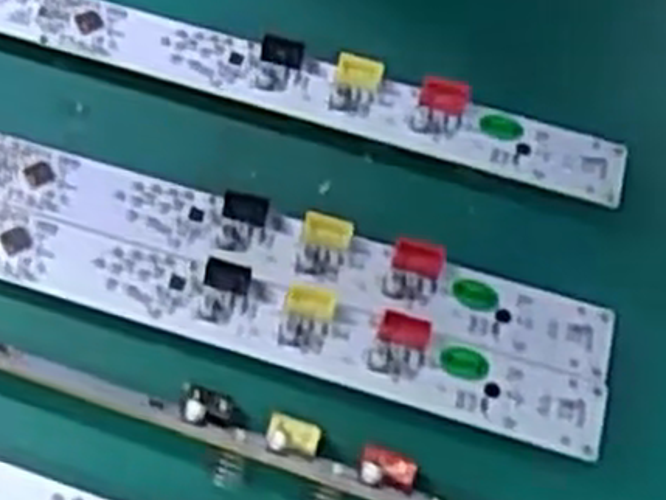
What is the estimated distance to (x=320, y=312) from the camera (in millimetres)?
314

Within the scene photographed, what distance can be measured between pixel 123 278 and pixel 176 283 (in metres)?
0.014

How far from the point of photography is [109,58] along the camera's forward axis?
0.344 metres

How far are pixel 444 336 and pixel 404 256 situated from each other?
0.023 metres

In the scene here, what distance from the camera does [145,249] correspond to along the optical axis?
319 mm

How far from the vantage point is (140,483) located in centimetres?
30.5

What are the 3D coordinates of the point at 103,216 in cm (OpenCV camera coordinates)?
(-6.4, -0.9, 32.1)

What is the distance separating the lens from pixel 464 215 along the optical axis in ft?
1.166

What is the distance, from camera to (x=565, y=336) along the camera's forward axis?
325 millimetres

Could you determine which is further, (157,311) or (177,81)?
(177,81)

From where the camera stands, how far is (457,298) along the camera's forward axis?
1.067ft

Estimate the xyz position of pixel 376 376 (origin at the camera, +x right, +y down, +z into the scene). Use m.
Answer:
(0.010, 0.033, 0.313)

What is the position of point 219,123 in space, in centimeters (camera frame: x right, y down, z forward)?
(-3.4, -3.8, 34.7)

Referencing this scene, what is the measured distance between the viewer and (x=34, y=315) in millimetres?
318

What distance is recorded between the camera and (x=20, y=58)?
0.348 metres

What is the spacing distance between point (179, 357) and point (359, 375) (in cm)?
4.9

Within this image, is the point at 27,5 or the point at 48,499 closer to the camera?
the point at 48,499

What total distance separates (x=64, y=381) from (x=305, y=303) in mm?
67

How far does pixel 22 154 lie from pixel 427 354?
0.125m

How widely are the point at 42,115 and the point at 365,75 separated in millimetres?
97

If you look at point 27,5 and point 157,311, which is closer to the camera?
point 157,311
